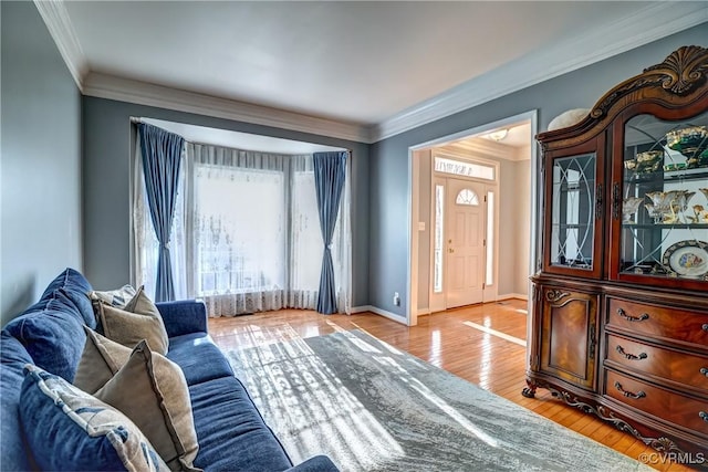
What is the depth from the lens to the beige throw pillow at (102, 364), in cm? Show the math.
Edges: (108, 339), (82, 390)
Physical span across the view ≈ 20.9 cm
Span in the image = sqrt((108 - 82)^2 + (390 - 339)^2) = 57 px
Focal length ≈ 320 px
Distance = focal length * physical span / span in the image = 320 * 20.9 / 57 = 117.3 cm
